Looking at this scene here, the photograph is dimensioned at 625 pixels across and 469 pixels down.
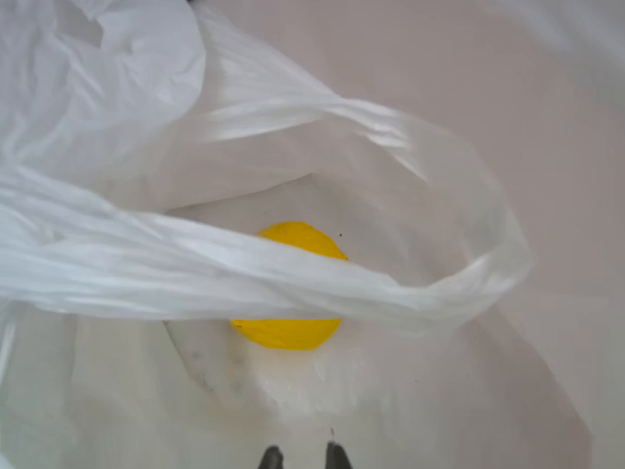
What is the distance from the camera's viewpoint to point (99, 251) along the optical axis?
2.63 inches

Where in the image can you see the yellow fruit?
(285, 333)

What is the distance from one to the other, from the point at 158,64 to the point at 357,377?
0.204m

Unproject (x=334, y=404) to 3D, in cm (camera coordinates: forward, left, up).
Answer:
(22.2, -1.3, -10.0)

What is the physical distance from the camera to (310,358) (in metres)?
0.230

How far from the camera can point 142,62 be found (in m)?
0.082

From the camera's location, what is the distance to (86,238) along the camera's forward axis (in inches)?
2.61

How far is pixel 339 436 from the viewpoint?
21.4 centimetres

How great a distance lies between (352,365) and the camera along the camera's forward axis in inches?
9.27

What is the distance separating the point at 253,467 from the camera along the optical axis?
0.193 metres

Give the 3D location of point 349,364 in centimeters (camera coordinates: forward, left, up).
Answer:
(23.6, -2.4, -8.0)

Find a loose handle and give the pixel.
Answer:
(129, 262)

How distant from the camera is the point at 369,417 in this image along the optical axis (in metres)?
0.224
